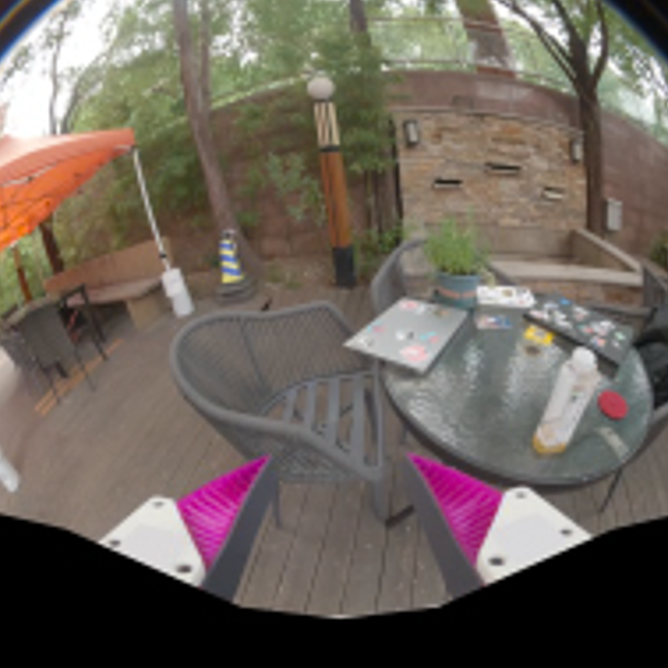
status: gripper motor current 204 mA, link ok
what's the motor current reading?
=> 204 mA
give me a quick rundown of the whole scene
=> It's an outdoor wooden deck with a round glass-topped table and grey woven chairs, with sticker-covered laptops, a potted plant and a bottle on the table. Behind it are a stone-faced wall, trees and a lamp post, with an orange canopy off to the left. Two gripper fingers with magenta pads show at the bottom.
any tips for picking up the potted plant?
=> Grip the pot itself rather than the leaves, and keep it upright so soil doesn't spill.
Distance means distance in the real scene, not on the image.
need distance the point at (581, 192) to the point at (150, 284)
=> 5.2 m
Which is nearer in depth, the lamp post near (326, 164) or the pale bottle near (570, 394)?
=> the pale bottle
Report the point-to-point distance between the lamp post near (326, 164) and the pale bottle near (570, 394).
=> 2.6 m
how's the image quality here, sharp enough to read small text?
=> No, it's soft and low-res with wide-angle distortion, so small text isn't readable.
